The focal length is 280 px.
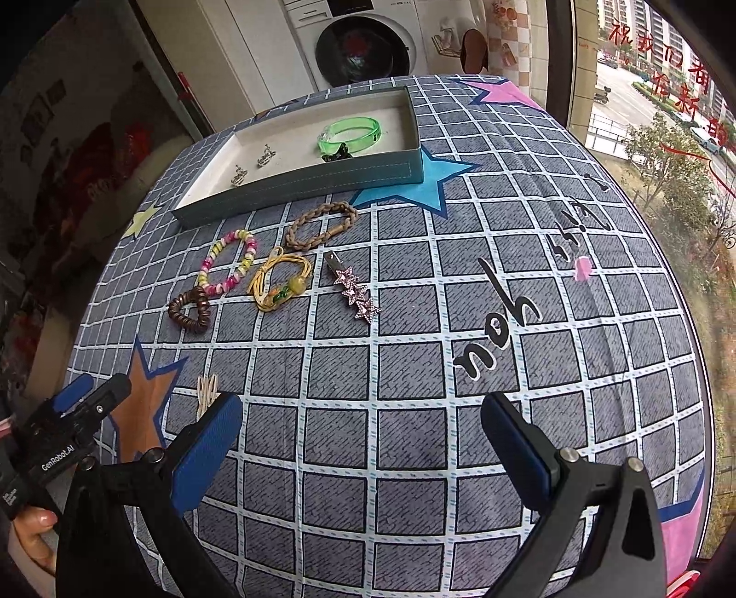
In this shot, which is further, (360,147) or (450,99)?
(450,99)

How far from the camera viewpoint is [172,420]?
18.0 cm

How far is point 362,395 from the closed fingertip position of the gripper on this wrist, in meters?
0.03

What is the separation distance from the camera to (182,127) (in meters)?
1.03

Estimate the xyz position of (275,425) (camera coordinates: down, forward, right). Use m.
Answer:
(0.070, 0.163, -0.053)

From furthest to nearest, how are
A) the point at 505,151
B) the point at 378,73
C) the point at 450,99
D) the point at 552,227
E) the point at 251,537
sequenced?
the point at 378,73
the point at 450,99
the point at 505,151
the point at 552,227
the point at 251,537

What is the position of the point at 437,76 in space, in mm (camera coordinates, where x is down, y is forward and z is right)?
(-465, 391, 151)

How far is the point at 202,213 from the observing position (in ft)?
0.91

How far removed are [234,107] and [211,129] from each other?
0.479ft

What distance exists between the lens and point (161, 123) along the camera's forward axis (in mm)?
1030

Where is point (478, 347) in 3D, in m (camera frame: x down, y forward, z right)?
(0.020, 0.156, 0.069)

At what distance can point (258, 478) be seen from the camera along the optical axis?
0.486ft

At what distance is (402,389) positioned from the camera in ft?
0.51

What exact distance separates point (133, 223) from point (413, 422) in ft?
1.92

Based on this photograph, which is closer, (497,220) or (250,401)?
(250,401)

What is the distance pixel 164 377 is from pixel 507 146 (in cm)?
41.1

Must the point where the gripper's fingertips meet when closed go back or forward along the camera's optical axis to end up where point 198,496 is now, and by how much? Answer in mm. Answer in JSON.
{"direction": "back", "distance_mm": 66}

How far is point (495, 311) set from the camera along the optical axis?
0.536 ft

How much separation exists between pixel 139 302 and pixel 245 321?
191mm

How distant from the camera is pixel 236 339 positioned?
201 millimetres

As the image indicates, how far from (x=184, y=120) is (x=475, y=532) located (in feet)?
5.56

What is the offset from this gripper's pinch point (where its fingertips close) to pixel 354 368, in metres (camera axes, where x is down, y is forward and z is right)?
(-0.004, 0.040, -0.005)

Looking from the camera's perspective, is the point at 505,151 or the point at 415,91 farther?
the point at 415,91

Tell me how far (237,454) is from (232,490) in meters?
0.03

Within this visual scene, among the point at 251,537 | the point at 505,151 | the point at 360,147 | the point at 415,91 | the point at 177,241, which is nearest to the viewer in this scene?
the point at 251,537

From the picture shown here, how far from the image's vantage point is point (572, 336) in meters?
0.14

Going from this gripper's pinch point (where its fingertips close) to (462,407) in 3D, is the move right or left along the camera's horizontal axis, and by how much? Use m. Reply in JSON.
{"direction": "right", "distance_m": 0.054}
